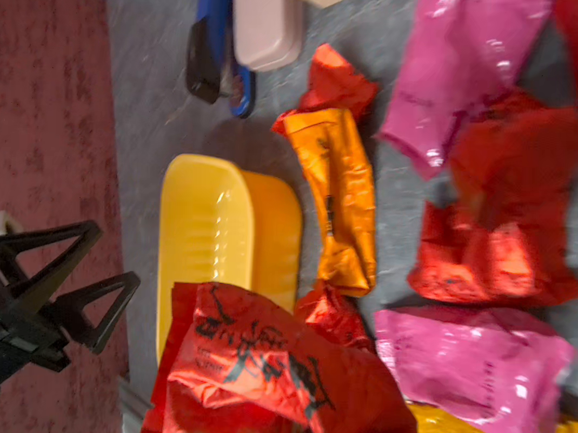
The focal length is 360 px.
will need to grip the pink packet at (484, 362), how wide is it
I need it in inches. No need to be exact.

2 in.

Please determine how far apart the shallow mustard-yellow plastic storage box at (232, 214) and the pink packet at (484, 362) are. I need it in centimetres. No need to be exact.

30 cm.

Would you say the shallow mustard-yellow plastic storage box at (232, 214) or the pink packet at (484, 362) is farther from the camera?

The shallow mustard-yellow plastic storage box.

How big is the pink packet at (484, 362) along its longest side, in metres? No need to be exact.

0.12 m.

